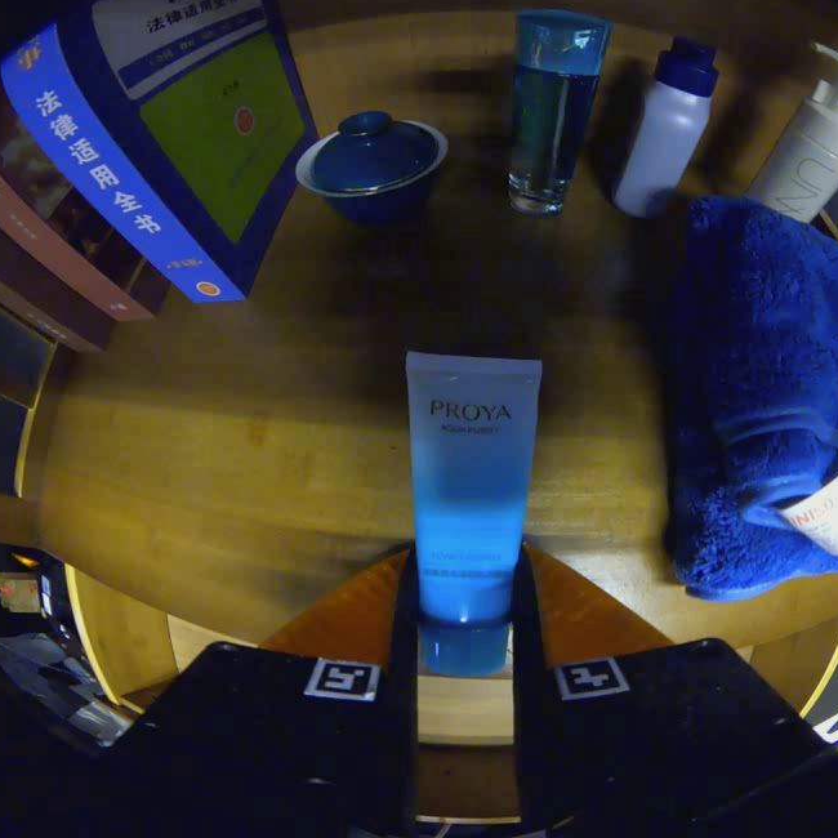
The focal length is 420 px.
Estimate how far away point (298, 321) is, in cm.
18.4
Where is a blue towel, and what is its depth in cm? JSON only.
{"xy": [812, 350], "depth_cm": 9.6}
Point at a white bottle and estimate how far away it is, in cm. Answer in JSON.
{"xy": [658, 130], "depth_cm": 13.8}
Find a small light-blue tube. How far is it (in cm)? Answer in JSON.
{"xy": [475, 395], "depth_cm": 10.9}
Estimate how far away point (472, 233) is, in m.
0.20
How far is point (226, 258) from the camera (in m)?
0.17
